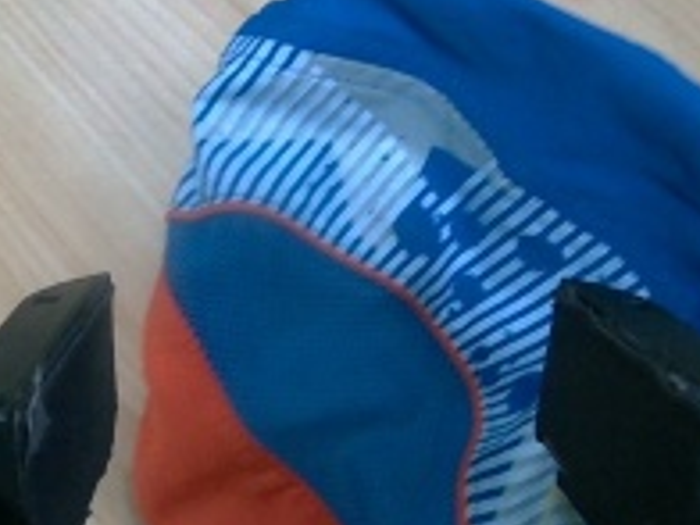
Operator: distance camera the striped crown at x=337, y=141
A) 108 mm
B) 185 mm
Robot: B
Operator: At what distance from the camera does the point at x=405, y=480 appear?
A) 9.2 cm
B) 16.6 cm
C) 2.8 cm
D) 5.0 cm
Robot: B
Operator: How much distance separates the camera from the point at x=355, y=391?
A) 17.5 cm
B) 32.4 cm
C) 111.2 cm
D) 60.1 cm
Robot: A
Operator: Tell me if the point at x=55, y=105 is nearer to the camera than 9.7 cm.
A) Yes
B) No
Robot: B
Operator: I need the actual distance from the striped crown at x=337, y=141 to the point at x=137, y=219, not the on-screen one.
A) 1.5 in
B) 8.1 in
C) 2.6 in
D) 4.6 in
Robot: C
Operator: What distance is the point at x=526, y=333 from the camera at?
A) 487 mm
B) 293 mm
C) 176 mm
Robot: C
